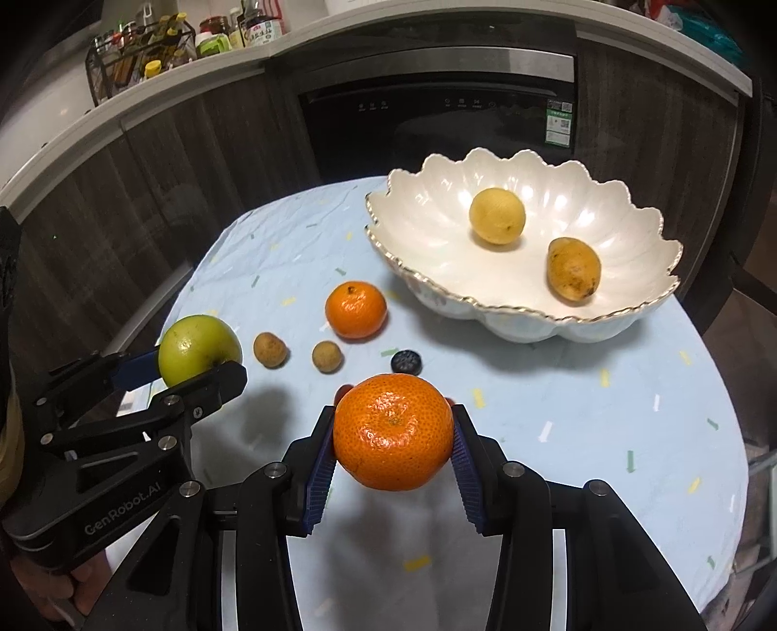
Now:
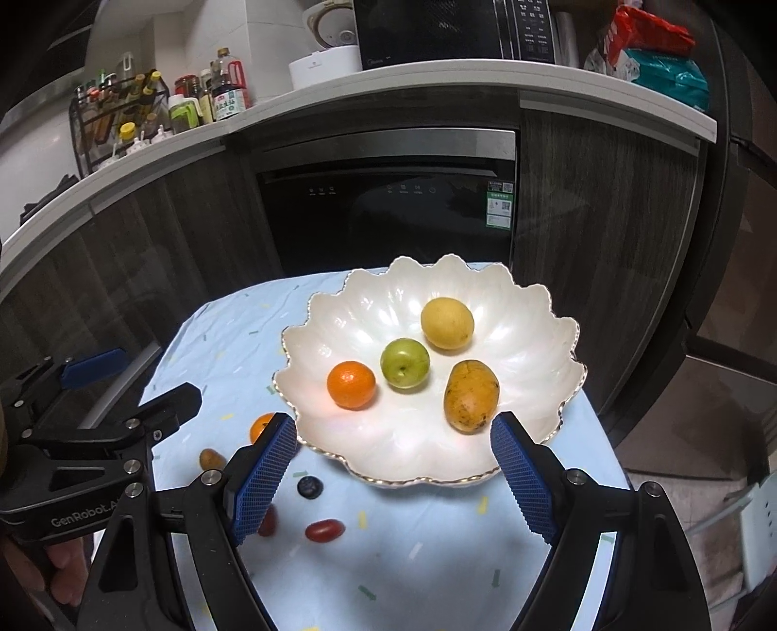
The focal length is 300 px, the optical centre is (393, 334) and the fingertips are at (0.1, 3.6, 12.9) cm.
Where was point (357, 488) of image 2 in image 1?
[466, 362]
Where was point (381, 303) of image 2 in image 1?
[460, 185]
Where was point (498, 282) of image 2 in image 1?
[576, 177]
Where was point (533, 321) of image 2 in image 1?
[617, 210]
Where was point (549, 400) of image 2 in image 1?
[647, 276]
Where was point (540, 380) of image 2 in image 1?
[633, 262]
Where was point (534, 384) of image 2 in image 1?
[627, 265]
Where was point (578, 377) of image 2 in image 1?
[673, 254]
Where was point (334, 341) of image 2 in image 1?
[417, 218]
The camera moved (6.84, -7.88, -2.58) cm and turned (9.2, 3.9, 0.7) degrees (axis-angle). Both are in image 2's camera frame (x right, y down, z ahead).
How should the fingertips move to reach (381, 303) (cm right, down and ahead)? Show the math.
Same point in image 1: (460, 185)
Lens distortion: too large to triangulate
Estimated depth ≈ 36.4 cm
Right of the camera = (x - centre x) * depth / focal length = (381 - 393) * 36.4 / 300 = -1.5 cm
Down from the camera = (y - centre y) * depth / focal length = (303 - 334) * 36.4 / 300 = -3.8 cm
Offset = (right, down, depth) - fingertips = (-1.5, -3.8, 36.4) - (0.1, 3.6, 12.9) = (-1.6, -7.4, 23.5) cm
Between the fingers? no
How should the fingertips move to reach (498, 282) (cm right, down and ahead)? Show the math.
Same point in image 1: (576, 177)
Lens distortion: too large to triangulate
Estimated depth ≈ 33.3 cm
Right of the camera ≈ 12.3 cm
Down from the camera ≈ -6.1 cm
Offset = (right, down, depth) - fingertips = (12.3, -6.1, 33.3) - (0.1, 3.6, 12.9) = (12.2, -9.7, 20.4) cm
Between the fingers? no
